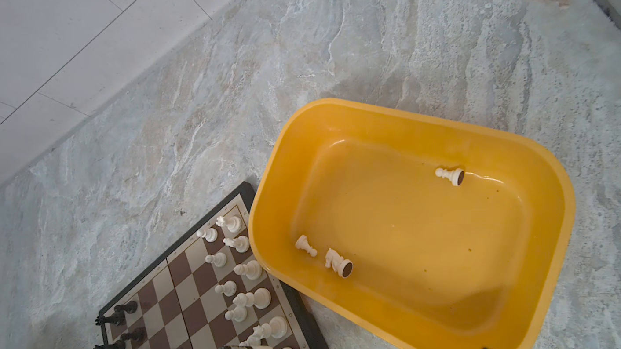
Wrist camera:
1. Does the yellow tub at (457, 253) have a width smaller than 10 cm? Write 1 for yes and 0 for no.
0
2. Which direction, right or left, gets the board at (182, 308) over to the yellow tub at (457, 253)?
right
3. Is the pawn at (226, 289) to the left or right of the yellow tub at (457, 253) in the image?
left
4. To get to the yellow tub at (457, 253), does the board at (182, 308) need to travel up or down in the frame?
up
